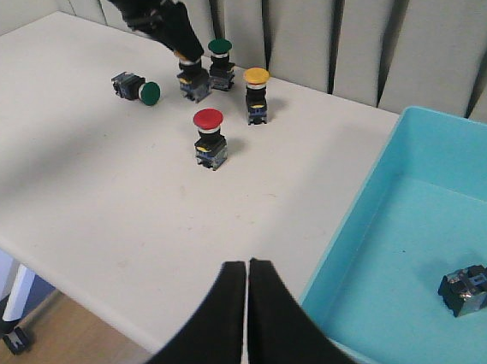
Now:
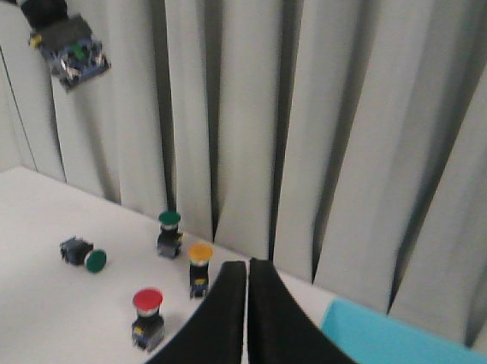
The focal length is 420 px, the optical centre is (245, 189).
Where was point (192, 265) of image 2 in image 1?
[248, 88]
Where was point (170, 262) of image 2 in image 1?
[224, 94]
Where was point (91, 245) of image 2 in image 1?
[142, 78]
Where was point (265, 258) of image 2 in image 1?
[325, 86]
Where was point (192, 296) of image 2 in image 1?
[250, 122]
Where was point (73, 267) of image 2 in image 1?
[128, 100]
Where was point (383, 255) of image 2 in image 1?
[464, 63]
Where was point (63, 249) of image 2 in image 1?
[116, 84]
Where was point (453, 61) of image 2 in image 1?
out of view
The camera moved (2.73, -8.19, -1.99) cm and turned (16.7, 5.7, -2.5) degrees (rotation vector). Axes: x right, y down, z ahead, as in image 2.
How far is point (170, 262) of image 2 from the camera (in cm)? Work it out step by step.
Same point in image 1: (224, 94)
Lens distortion: small
Corrected for the turn = (224, 94) rotated by (-16.7, -5.7, 2.5) degrees = (184, 216)
Shift in y = 216 - 262 = -46 px
Pixels from centre = 216 - 189 = 27 px
Depth = (focal length * move down - pixels from centre * move ahead) / shift = (420 * (-8.19) - 27 * (-1.99)) / (-46) = (-3439.8 - (-53.73)) / (-46) = -3386.07 / (-46) = 73.6 cm
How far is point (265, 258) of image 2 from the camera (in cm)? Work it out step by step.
Same point in image 1: (325, 86)
Lens distortion: small
Corrected for the turn = (325, 86) rotated by (-16.7, -5.7, 2.5) degrees = (282, 214)
Shift in y = 214 - 258 = -44 px
Pixels from centre = 214 - 189 = 25 px
Depth = (focal length * move down - pixels from centre * move ahead) / shift = (420 * (-8.19) - 25 * (-1.99)) / (-44) = (-3439.8 - (-49.75)) / (-44) = -3390.05 / (-44) = 77.0 cm
